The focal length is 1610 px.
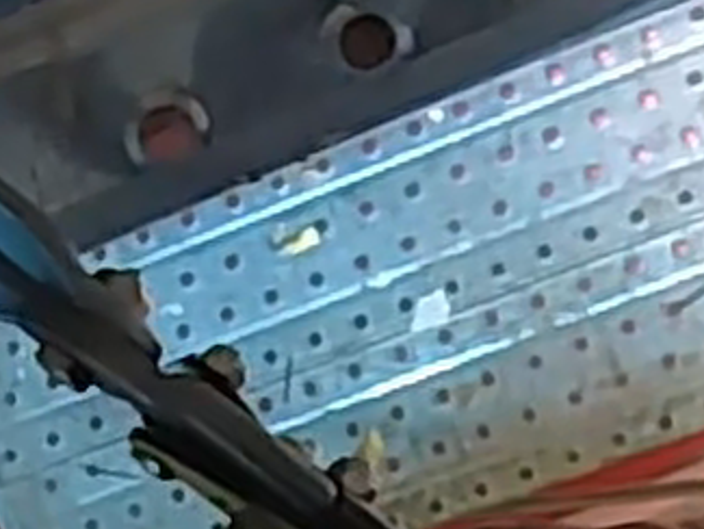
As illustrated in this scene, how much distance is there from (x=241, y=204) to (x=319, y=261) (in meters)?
0.101

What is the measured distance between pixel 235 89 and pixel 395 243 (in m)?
1.349

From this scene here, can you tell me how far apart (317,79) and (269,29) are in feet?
0.052

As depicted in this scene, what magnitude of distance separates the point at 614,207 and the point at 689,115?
0.390ft

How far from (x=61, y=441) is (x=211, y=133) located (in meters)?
1.422

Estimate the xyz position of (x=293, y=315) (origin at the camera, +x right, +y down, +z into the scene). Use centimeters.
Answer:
(-6.3, 5.4, 172.4)

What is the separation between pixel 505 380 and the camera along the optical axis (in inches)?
68.75

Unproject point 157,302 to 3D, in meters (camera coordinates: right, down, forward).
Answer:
(-0.204, 0.040, 1.689)

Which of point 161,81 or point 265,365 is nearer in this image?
point 161,81

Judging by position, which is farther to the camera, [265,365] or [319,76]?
[265,365]

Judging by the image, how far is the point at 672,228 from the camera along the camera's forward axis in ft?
5.677

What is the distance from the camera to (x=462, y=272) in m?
1.729

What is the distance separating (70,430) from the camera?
174.7cm

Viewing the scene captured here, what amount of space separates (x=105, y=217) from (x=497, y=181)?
4.471 feet

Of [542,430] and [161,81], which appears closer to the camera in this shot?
[161,81]

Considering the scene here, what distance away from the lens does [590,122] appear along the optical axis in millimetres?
1712

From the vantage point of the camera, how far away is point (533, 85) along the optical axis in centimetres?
171.1

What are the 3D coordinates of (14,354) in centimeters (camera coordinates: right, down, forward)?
(-36.3, 9.8, 171.4)

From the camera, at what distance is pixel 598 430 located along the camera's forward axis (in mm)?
1754

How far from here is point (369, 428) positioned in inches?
68.32

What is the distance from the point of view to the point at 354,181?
67.08 inches
